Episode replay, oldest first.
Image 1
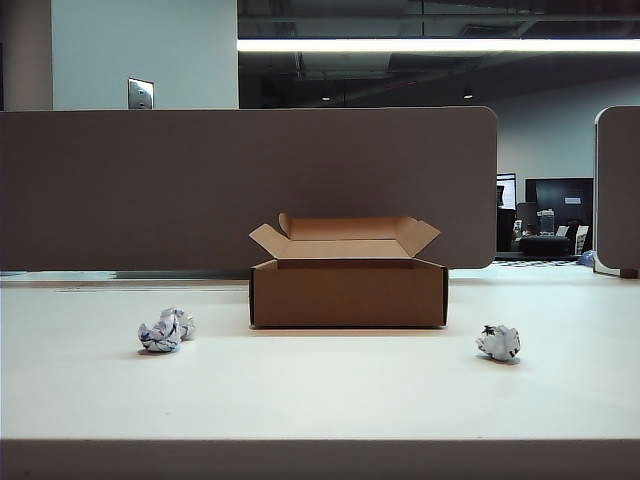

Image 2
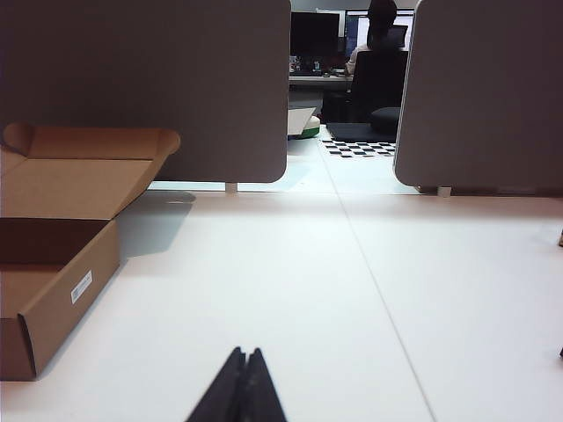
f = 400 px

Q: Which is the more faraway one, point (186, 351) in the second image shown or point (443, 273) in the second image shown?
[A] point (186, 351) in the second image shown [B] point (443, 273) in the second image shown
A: [B]
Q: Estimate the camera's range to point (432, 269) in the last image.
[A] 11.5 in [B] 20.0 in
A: [B]
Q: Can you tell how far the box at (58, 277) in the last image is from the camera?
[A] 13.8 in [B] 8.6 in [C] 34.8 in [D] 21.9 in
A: [A]
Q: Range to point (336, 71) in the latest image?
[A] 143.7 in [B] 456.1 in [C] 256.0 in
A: [A]
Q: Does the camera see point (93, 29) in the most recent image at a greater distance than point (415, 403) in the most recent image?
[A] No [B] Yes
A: [B]
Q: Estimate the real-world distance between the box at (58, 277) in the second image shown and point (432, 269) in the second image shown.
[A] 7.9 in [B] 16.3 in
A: [B]
